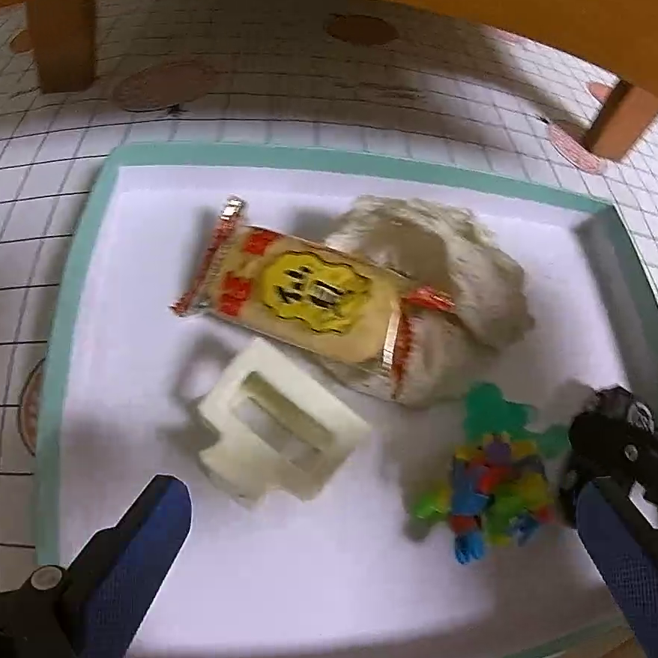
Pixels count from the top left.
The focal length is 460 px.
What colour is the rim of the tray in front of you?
Teal green
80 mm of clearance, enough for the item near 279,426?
yes
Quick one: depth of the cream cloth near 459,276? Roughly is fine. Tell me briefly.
About 172 mm from the camera.
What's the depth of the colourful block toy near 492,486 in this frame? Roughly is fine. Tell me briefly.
Close to 149 mm.
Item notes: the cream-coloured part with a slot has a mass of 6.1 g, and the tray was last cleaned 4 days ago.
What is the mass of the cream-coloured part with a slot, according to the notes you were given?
6.1 g
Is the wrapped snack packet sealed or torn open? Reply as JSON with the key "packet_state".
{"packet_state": "sealed"}
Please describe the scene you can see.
You are looking down into a shallow tray that holds a wrapped snack, a crumpled pale item, a cream-coloured plastic-looking part, a multicoloured toy-like cluster and a dark object at the right. Your two gripper fingers show at the lower edges. The tray rests on a grid-patterned surface, with orange-brown wooden legs behind it.
